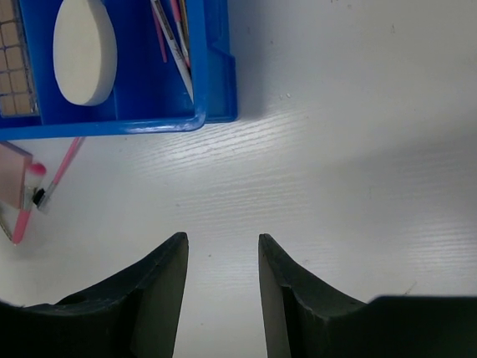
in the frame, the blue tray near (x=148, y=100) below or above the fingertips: Above.
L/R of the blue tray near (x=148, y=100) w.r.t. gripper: Left.
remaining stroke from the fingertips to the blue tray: 0.180 meters.
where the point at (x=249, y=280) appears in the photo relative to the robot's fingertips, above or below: Below.
